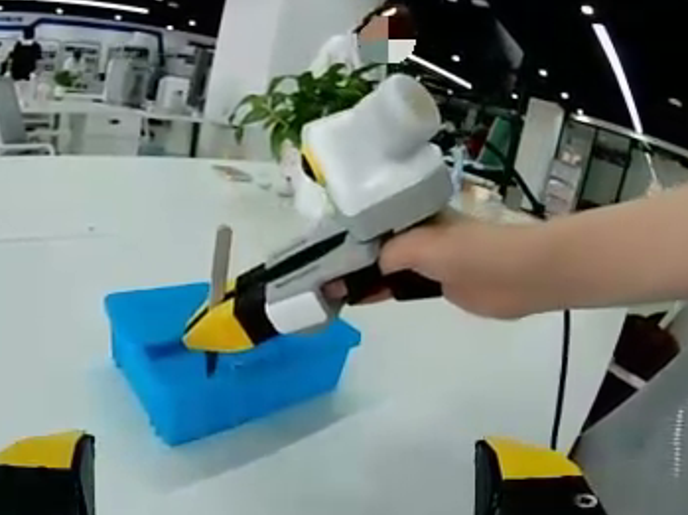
As for the spot at pixel <460, 439> and the container seen at <229, 379>, the farther away is the spot at pixel <460, 439>.
Straight-line distance, the spot at pixel <460, 439> to the container seen at <229, 379>: 19.5 centimetres.
Along the camera's viewing axis, the spot at pixel <314, 249> is 26.5 centimetres out.
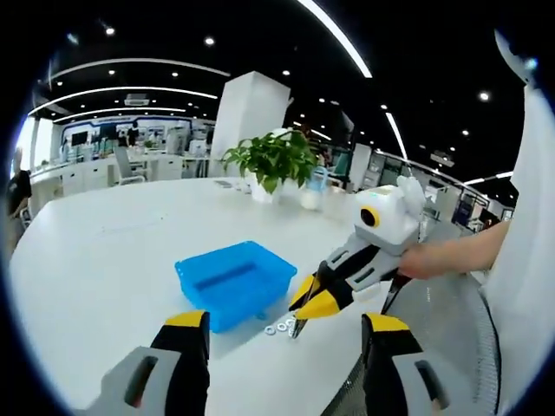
As for the washers seen at <279, 328> and the container seen at <233, 310>, the farther away is the washers.
Straight-line distance, the spot at pixel <355, 267> to the spot at pixel <146, 160>: 277.3 centimetres.
Along the camera's viewing axis, the spot at pixel <349, 222> is 80.9 centimetres out.
